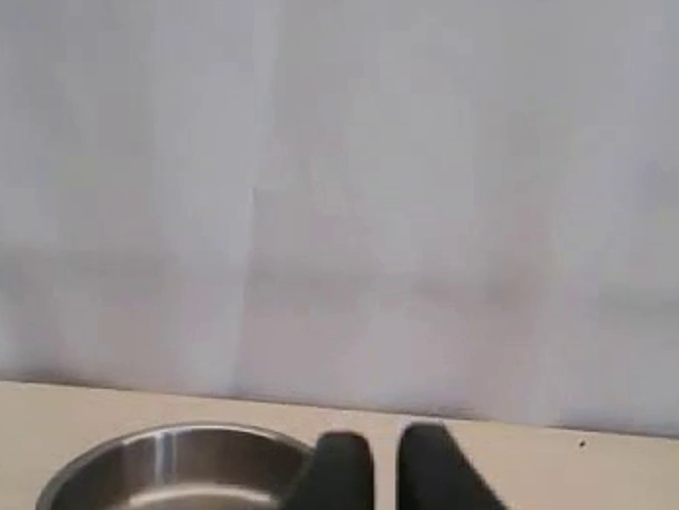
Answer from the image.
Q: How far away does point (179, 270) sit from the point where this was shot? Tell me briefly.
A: The z-distance from the camera to point (179, 270) is 0.758 metres.
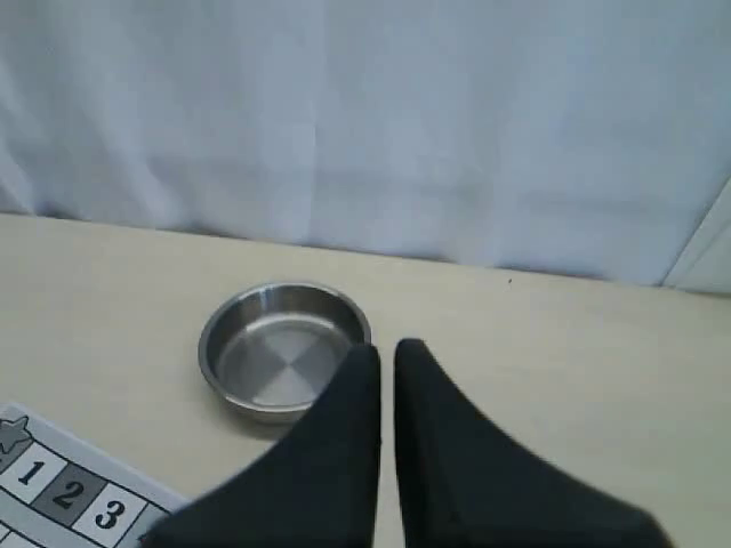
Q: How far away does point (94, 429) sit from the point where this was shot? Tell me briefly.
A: The z-distance from the camera to point (94, 429) is 0.551 metres.
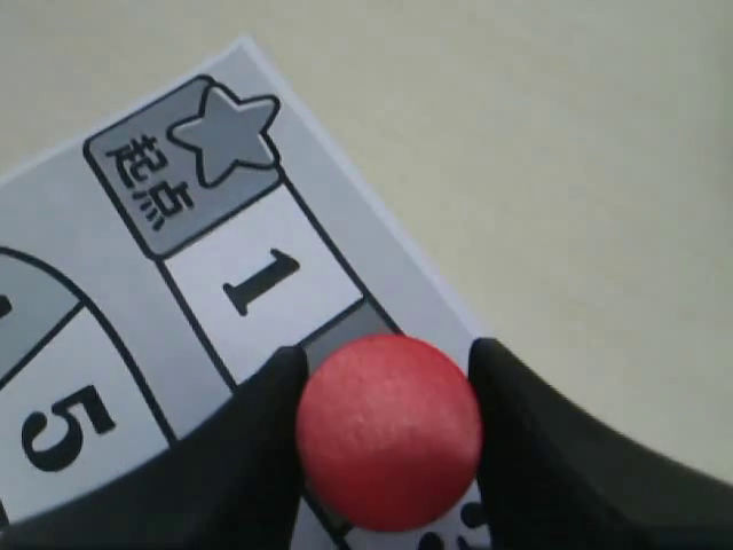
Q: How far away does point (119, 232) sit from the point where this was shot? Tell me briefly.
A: The z-distance from the camera to point (119, 232) is 0.173 metres.
